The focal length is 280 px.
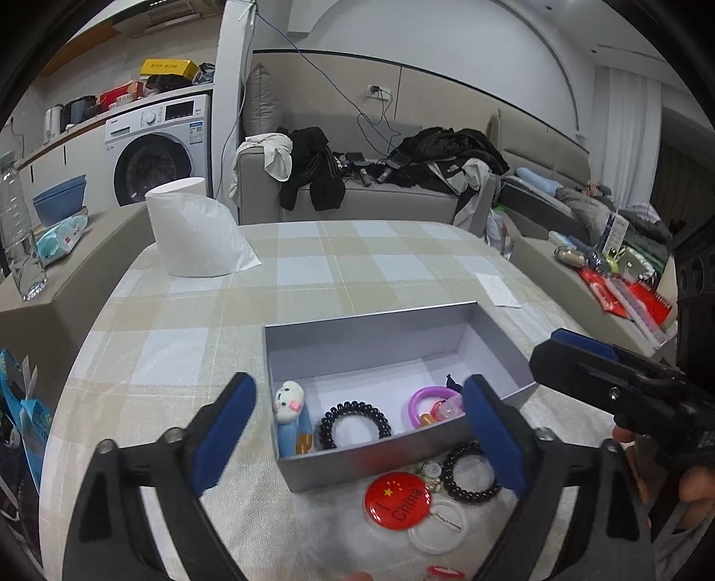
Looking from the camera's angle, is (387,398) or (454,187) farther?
(454,187)

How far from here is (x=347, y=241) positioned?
44.8 centimetres

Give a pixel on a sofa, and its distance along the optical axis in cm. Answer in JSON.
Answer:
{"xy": [380, 197], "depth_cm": 116.9}

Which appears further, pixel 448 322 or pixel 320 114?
pixel 320 114

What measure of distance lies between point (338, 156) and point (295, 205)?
46.9 centimetres

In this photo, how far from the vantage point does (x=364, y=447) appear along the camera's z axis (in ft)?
0.387

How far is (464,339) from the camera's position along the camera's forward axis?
24.6 centimetres

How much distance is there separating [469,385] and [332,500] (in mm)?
119

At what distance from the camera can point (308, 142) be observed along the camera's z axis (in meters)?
1.168

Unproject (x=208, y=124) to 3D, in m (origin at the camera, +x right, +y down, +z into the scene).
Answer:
(-0.692, -0.834, 0.937)

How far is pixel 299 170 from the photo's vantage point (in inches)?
43.41

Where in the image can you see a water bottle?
(18, 242)

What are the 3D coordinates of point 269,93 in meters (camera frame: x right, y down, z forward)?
(-0.435, -1.046, 1.014)

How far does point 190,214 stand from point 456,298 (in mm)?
361

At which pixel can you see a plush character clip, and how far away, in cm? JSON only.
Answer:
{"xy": [289, 402], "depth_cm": 13.4}

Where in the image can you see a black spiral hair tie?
(355, 423)

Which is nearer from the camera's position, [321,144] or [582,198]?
[321,144]

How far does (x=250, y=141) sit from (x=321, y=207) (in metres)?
0.440

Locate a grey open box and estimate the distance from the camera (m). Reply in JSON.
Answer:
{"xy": [371, 329], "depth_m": 0.206}

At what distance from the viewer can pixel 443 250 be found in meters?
0.465

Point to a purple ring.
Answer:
(428, 398)

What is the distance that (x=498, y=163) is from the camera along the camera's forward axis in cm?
128.5

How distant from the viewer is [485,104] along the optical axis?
1.592 meters
